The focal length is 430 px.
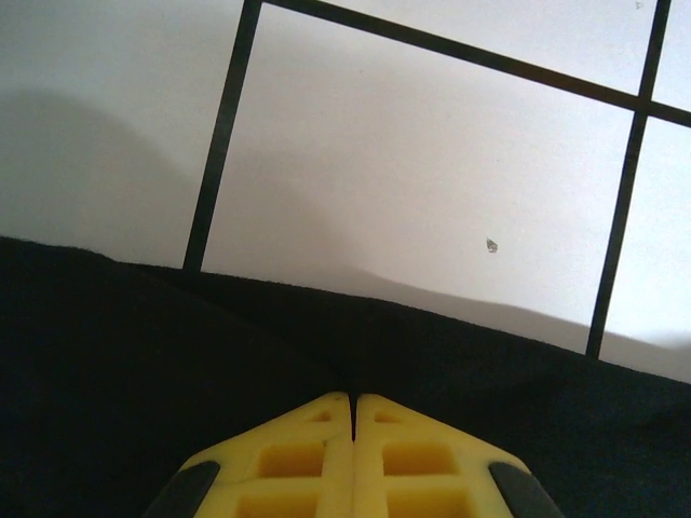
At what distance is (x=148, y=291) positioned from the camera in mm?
86

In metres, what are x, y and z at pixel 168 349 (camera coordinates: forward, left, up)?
(0.086, 0.035, -0.018)

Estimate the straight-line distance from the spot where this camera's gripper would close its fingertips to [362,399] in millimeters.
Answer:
10

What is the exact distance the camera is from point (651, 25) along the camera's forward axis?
0.11m

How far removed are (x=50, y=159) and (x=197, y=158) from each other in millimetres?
31

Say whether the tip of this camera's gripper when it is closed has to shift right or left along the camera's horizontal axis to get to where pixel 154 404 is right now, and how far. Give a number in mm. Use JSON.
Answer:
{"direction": "left", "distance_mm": 40}

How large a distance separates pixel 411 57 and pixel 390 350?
6.8 cm

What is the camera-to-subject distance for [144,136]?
0.09m

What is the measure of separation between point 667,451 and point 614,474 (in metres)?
0.01

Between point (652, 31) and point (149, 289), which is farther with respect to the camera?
point (652, 31)

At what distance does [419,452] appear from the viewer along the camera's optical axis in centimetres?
7.1

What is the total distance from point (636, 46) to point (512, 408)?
9.6 centimetres

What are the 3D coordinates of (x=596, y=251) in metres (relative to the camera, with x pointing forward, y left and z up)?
(0.107, -0.064, 0.002)

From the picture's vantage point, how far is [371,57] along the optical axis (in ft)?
0.33

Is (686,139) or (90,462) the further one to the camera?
(686,139)

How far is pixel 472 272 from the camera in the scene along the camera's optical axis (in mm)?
103

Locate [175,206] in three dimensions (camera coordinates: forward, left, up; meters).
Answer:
(0.094, 0.037, 0.012)

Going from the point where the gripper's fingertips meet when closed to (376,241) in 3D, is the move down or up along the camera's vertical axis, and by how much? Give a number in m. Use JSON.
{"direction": "up", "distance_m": 0.039}

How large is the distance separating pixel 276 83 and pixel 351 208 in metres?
0.03

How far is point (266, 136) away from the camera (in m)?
0.10

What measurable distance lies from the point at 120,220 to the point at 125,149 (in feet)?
0.05

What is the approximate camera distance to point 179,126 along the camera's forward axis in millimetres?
94

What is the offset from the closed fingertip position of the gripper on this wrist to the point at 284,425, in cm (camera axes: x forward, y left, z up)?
(-1.8, 1.2, 0.5)

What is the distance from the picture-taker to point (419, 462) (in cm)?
7.2
